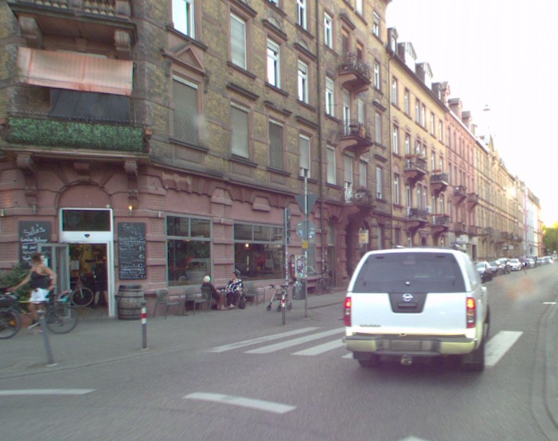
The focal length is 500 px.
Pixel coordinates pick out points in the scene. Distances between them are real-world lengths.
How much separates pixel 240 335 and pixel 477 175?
52.1 meters

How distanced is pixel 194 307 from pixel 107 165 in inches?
197

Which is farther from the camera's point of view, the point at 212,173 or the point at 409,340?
the point at 212,173

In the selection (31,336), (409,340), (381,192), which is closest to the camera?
(409,340)

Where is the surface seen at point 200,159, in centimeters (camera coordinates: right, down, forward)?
(-231, -195, 1789)

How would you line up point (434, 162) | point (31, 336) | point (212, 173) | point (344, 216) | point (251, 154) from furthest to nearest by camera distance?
point (434, 162) > point (344, 216) > point (251, 154) > point (212, 173) > point (31, 336)

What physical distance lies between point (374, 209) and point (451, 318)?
23.9 m

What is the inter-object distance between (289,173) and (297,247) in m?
3.23

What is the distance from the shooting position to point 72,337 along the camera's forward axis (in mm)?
12157

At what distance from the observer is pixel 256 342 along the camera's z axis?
10118mm

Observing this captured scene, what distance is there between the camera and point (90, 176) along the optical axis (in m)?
15.8

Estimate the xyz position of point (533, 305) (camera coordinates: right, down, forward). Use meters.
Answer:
(8.53, 2.76, 15.14)

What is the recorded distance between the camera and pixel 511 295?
19053 millimetres

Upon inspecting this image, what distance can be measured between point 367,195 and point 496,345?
62.7 feet

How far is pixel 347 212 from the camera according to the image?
26.2 meters

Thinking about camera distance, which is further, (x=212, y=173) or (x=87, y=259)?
(x=87, y=259)

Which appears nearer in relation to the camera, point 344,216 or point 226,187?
point 226,187

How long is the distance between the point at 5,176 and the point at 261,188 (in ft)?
26.8

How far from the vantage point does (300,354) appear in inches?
328

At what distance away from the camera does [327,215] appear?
24900mm

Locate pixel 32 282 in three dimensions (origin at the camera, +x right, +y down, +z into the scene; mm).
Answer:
(-5327, 1447, 12978)

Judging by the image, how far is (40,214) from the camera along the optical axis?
15.4 metres

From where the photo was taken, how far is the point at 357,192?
27.9 m
